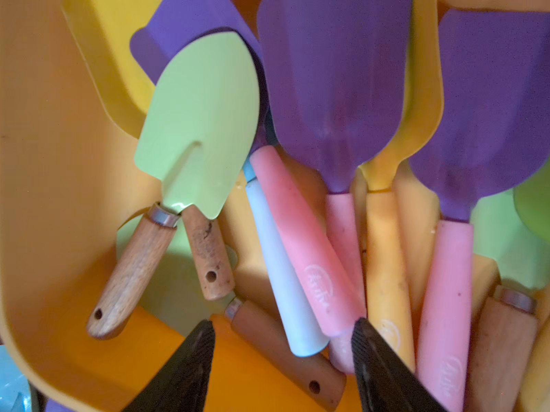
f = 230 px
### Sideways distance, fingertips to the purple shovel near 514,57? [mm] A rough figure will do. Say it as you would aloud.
Right: one hundred eight millimetres

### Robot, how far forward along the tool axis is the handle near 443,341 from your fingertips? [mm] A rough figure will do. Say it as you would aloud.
Twenty millimetres

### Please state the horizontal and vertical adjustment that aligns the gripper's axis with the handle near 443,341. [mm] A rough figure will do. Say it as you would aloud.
Right: eighty-seven millimetres and down: thirty-three millimetres

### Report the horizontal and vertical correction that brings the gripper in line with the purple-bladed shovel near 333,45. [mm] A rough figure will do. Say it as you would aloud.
Right: twenty-four millimetres and up: one hundred two millimetres

